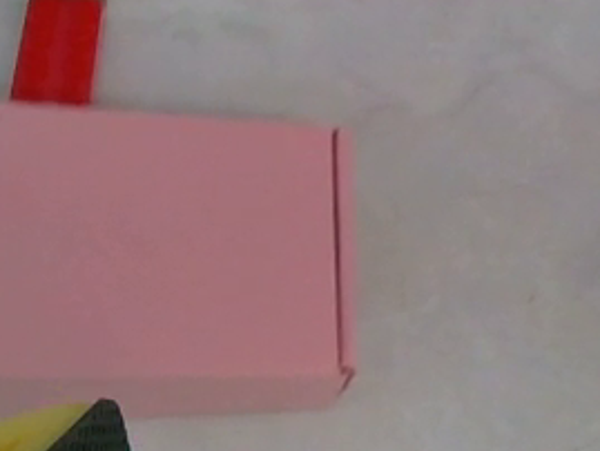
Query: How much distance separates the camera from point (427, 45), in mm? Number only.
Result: 446
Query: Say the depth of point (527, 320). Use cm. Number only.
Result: 38.4
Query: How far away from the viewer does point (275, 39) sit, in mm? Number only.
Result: 434
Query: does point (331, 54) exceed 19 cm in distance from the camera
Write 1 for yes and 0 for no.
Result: 1
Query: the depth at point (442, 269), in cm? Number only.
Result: 39.0
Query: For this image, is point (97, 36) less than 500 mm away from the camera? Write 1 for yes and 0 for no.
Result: 1
